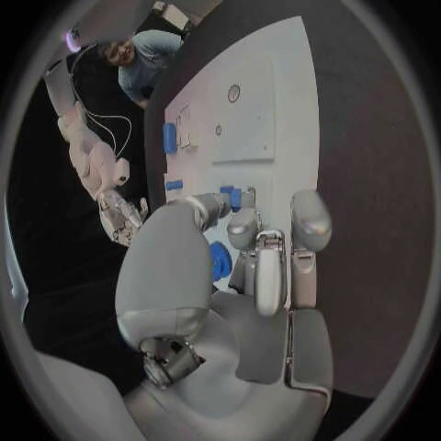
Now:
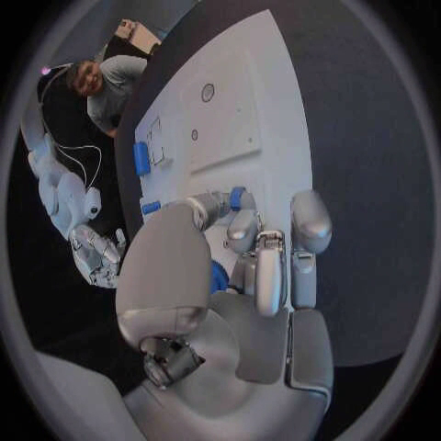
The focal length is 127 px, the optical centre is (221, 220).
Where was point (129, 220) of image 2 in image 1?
[152, 192]
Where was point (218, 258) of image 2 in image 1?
[226, 243]
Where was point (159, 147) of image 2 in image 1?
[186, 132]
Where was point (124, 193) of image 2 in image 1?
[150, 165]
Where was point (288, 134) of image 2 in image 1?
[301, 149]
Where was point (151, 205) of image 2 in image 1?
[173, 183]
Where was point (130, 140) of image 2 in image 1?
[160, 118]
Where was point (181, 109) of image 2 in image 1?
[208, 103]
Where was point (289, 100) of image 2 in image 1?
[307, 117]
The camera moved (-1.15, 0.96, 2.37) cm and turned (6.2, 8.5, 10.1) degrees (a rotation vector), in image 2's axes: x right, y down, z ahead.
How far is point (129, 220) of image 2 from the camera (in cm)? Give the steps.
In image 1: (152, 192)
Lens distortion: too large to triangulate
Depth ≈ 48.8 cm
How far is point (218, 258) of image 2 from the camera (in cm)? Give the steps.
In image 1: (226, 243)
Lens distortion: too large to triangulate
Depth ≈ 20.1 cm
